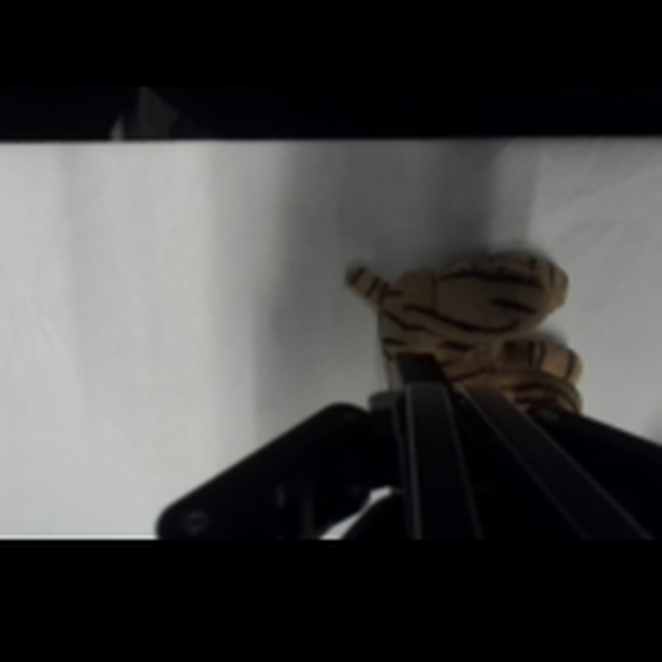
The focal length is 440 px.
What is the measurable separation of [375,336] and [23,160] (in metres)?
0.199

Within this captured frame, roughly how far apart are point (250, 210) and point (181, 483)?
6.37 inches

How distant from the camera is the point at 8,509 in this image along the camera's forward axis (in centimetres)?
26.1

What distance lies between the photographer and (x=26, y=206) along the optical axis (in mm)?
221

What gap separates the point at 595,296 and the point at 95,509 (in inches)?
12.05

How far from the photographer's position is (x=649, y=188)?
0.704ft

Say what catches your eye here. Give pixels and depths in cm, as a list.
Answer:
- tiger (476,332): 19.8 cm

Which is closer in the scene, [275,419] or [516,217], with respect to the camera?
[516,217]

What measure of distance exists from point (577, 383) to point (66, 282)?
280 mm

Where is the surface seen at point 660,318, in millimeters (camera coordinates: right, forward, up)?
(175, 230, 7)

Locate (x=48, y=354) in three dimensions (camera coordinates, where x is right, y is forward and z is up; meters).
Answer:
(-0.155, 0.240, -0.013)

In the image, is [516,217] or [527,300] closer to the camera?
[527,300]

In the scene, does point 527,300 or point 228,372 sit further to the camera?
point 228,372

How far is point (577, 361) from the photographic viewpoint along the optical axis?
8.94 inches

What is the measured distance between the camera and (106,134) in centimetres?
21.5

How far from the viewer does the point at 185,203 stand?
219mm

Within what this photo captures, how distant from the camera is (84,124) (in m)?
0.215

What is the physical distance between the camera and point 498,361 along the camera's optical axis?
0.211 metres
